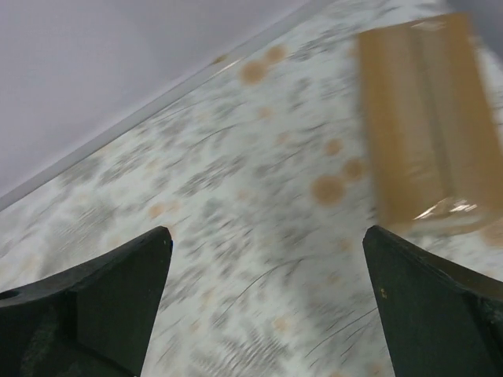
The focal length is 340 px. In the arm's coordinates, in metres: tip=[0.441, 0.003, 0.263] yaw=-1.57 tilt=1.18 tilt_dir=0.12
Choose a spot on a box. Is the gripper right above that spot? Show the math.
Box: pixel (440, 170)
Going straight down, the gripper lands at: (335, 270)
Error right in the image ≈ 0.098 m
Error up in the image ≈ 0.064 m
Image right, in the arm's axes = (cos(yaw), sin(yaw)) = (cos(-1.57), sin(-1.57)) = (0.001, -1.000)
Image up, in the arm's axes = (-sin(yaw), cos(yaw)) = (1.000, 0.001)
Move = error right × image right + error up × image up = 0.098 × (0.001, -1.000) + 0.064 × (1.000, 0.001) = (0.064, -0.098) m
New position = tip + move = (0.441, 0.003) + (0.064, -0.098) = (0.505, -0.095) m
Length of the move = √(0.064² + (-0.098)²) = 0.117 m
Lined up (within 0.02 m)? 0.117 ≥ 0.02, so no
